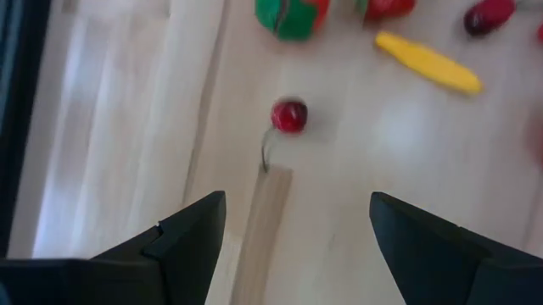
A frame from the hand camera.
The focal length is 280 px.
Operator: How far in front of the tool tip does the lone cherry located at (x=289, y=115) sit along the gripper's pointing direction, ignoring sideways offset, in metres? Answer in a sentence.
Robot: The approach-axis offset between the TCP and the lone cherry located at (x=289, y=115) is 0.064 metres.
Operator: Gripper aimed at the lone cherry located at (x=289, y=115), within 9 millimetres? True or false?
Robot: False
